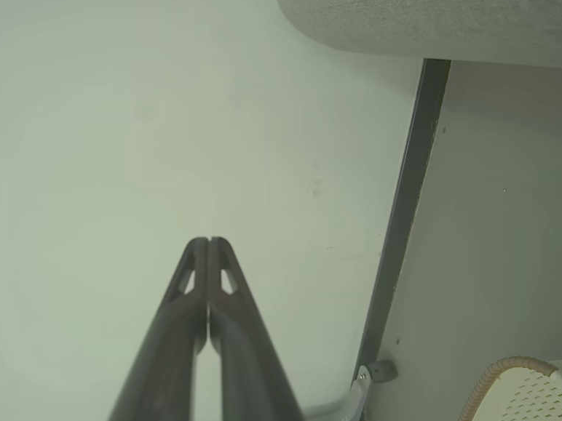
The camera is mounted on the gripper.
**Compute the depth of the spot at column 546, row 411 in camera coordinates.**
roughly 441 millimeters

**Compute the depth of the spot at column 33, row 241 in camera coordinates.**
roughly 531 millimeters

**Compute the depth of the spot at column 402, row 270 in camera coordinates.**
roughly 815 millimeters

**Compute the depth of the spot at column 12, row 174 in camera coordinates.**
roughly 480 millimeters

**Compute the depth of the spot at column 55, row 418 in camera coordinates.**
roughly 700 millimeters

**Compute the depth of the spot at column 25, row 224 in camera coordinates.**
roughly 515 millimeters

